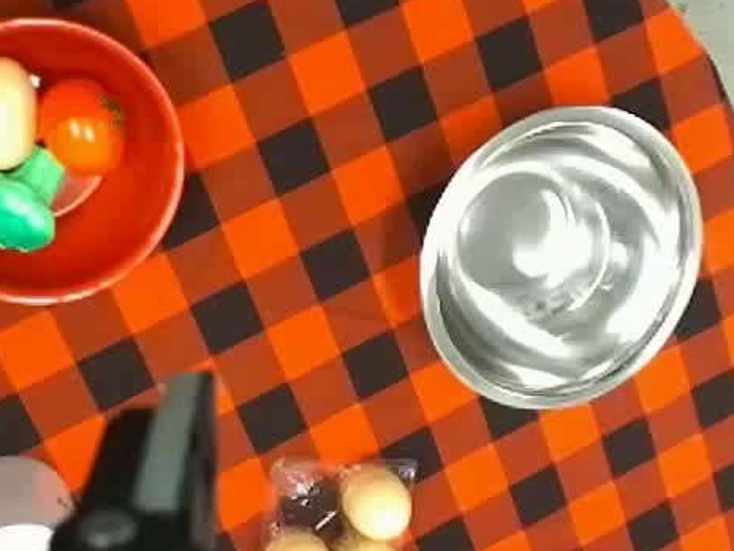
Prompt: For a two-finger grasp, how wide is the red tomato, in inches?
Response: 2 inches

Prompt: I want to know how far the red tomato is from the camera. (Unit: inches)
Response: 26 inches

